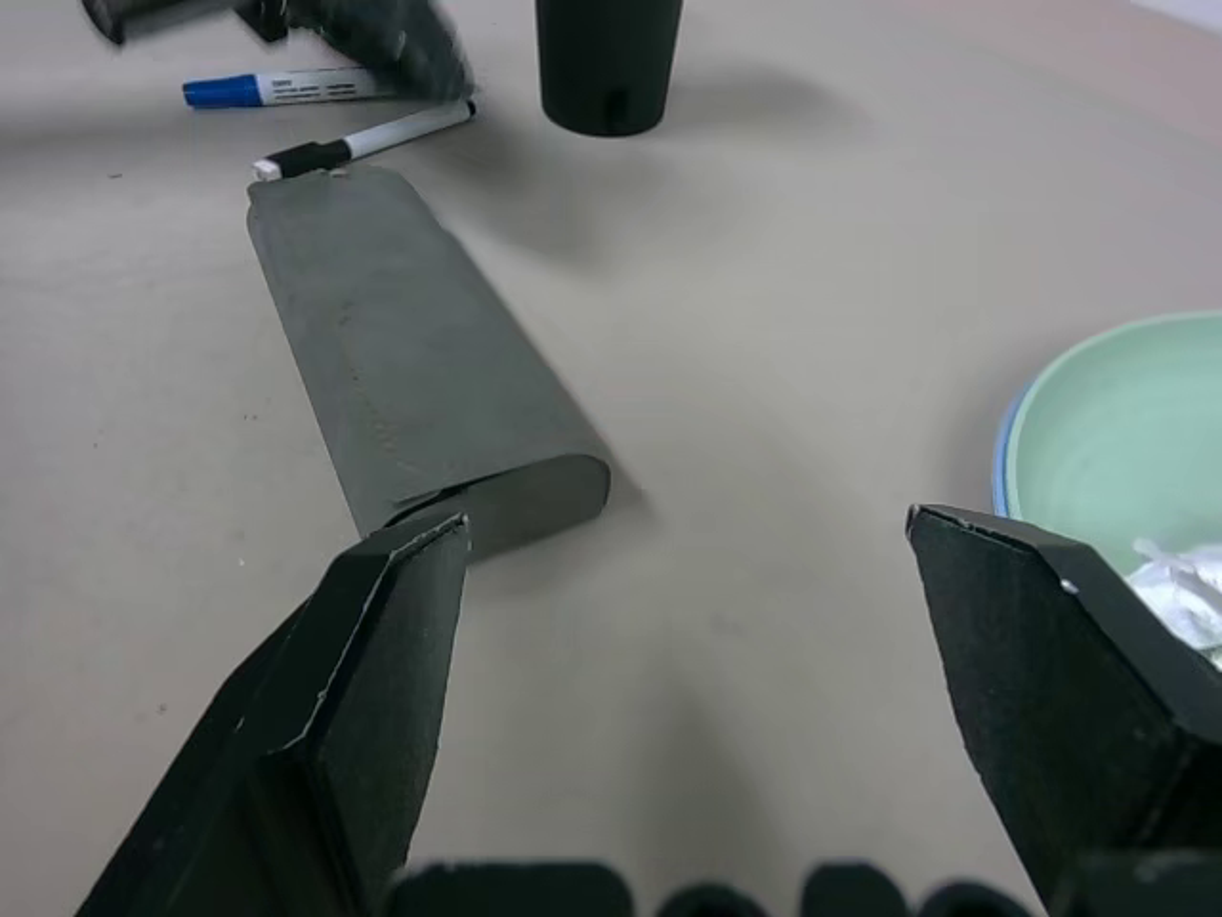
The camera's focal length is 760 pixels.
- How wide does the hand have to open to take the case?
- 2.2 in
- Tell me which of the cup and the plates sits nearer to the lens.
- the plates
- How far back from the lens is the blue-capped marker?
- 13.5 in
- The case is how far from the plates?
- 7.4 in
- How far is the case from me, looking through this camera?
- 7.3 in
